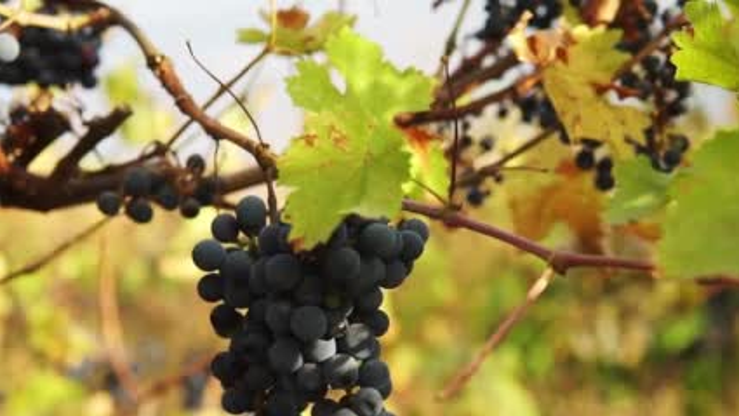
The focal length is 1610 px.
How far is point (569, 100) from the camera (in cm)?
79.7
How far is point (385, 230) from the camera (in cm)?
63.2
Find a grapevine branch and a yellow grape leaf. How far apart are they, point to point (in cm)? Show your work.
Grapevine branch: at (498, 336), depth ≈ 75.9 cm
Yellow grape leaf: at (588, 91), depth ≈ 79.4 cm
Offset across the image ≈ 12.9 cm
Depth offset = 79.4 − 75.9 = 3.5 cm
Total distance = √(offset across the image² + depth offset²) = √(12.9² + 3.5²) = 13.4 cm
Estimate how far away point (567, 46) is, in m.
0.797
